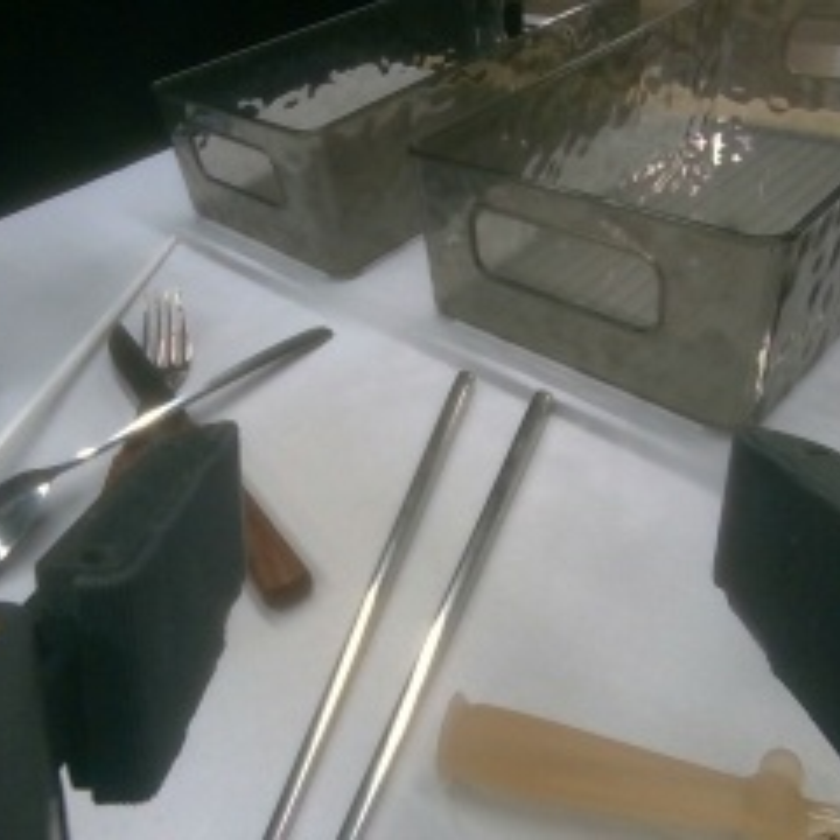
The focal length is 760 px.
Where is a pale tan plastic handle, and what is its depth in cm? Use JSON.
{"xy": [512, 754], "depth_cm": 17.6}
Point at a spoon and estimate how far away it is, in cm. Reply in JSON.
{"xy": [1, 516], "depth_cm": 26.9}
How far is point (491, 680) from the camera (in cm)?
20.6
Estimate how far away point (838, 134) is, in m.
0.420
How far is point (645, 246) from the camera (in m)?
0.239
